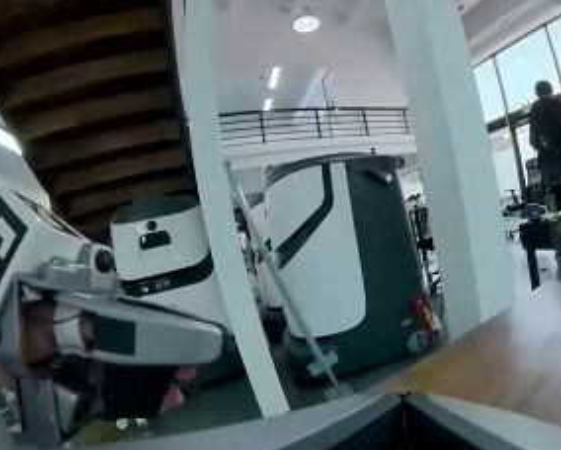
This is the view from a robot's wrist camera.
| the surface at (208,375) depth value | 5.3 ft |
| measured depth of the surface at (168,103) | 7.0 ft |
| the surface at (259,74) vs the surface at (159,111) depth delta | 14.7 ft |
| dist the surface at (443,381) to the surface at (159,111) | 7.7 ft |
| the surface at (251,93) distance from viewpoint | 22.7 ft |
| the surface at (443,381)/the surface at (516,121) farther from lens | The surface at (516,121) |
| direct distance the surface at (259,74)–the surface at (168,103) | 17.0 ft |
